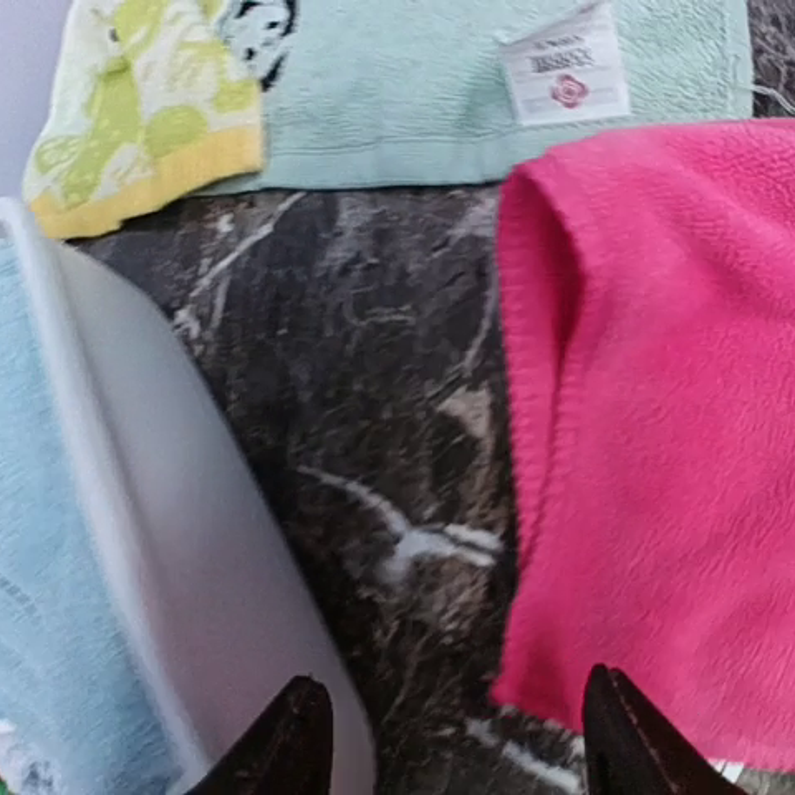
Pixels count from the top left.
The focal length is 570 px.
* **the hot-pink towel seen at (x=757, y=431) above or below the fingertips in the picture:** above
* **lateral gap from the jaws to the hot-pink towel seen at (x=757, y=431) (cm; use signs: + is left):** -6.2
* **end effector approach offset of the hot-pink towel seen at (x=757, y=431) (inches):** 1.2
